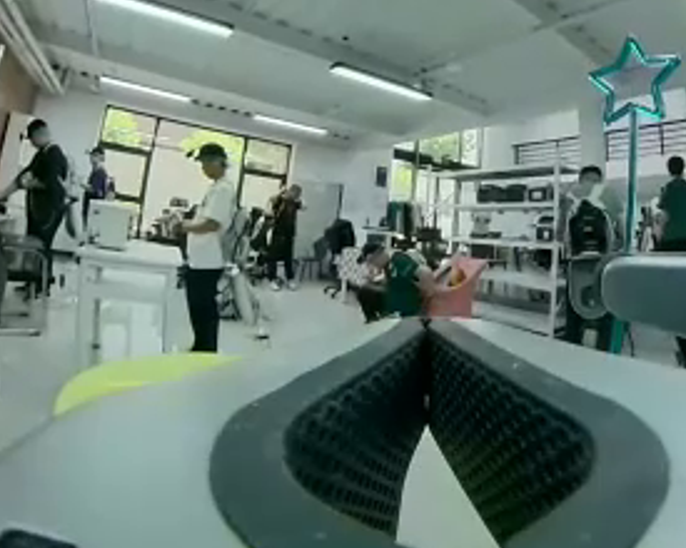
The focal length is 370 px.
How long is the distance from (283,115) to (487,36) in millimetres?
3567

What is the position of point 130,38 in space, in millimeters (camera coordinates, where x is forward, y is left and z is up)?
(3858, 2777, 2633)

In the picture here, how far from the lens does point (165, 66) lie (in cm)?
444.2

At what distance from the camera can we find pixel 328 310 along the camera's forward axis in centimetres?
514.4

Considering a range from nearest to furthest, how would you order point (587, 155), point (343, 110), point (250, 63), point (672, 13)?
point (672, 13) → point (587, 155) → point (250, 63) → point (343, 110)

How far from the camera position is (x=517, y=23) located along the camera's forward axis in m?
2.512

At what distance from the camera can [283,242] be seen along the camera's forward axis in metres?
5.951

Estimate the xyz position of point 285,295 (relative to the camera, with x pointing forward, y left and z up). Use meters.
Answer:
(5.788, 0.833, -0.318)

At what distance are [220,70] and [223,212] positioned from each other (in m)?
3.283

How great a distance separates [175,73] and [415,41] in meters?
3.356

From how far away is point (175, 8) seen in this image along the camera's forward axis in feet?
8.013

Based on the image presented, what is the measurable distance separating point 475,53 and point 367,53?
1.236 meters

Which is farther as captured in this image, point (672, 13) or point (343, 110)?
point (343, 110)

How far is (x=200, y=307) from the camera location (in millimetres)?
2730

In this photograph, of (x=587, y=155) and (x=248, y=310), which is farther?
(x=587, y=155)

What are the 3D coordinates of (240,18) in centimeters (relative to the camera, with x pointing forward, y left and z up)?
(298.6, 107.5, 228.7)

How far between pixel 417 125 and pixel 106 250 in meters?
4.419

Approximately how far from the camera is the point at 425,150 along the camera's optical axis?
559.4 cm

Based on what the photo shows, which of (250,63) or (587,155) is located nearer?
(587,155)

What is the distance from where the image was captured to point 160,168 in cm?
607.5

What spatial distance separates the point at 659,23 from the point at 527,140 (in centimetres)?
346.2

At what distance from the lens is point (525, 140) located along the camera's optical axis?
214.89 inches

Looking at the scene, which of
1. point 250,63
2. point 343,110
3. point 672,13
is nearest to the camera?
point 672,13
